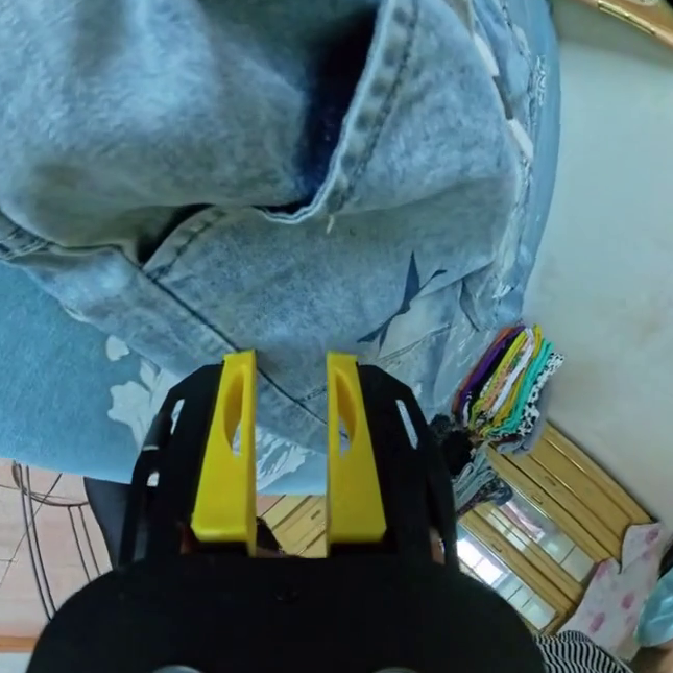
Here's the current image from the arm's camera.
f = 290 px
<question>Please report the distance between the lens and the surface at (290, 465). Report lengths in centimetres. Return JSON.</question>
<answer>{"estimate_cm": 40.9}</answer>
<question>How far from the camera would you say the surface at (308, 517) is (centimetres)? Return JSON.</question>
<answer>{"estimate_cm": 220.3}</answer>
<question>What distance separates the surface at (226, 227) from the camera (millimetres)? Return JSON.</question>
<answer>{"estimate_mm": 142}</answer>
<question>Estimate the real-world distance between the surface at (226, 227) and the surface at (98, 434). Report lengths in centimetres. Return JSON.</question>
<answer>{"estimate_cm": 17.4}</answer>
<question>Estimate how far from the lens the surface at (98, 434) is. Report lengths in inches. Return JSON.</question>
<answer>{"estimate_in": 6.3}</answer>
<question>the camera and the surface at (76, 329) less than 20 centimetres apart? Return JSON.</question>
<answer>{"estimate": true}</answer>
